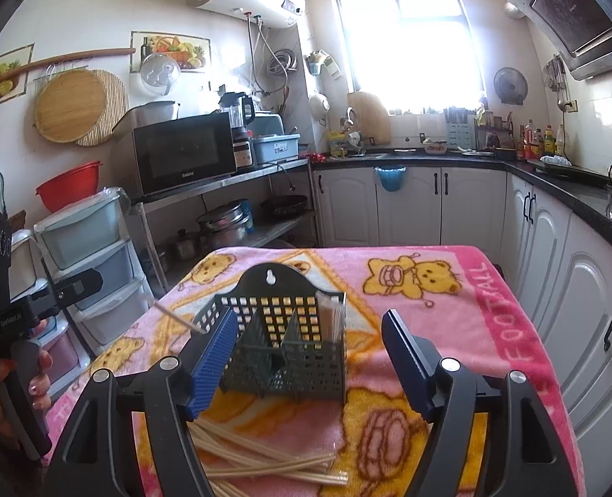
**Question:** How far off is the surface at 270,166 from whoever took this picture? Roughly is fine.
**Answer:** Looking through the camera, the surface at 270,166 is about 137 centimetres away.

**Question:** Distance of the small table @ 498,308 from the lens? Roughly is fine.
**Answer:** The camera is separated from the small table @ 498,308 by 35 centimetres.

**Question:** How far back from the lens is the microwave @ 184,155? Roughly is fine.
**Answer:** The distance between the lens and the microwave @ 184,155 is 83 centimetres.

**Question:** What's the range from the camera to the surface at 154,350? Roughly is fine.
**Answer:** In camera coordinates, the surface at 154,350 has a depth of 39 centimetres.

**Question:** How far off is the small table @ 498,308 from the surface at 329,386? Roughly is fine.
**Answer:** The small table @ 498,308 lies at a distance from the surface at 329,386 of about 33 centimetres.

